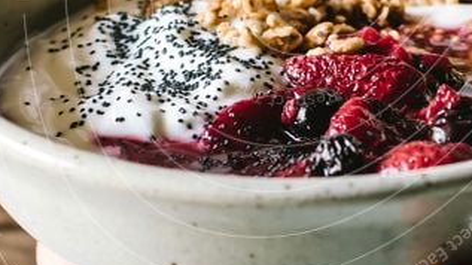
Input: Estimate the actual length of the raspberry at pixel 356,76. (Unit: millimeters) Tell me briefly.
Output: Roughly 29 millimetres at its longest.
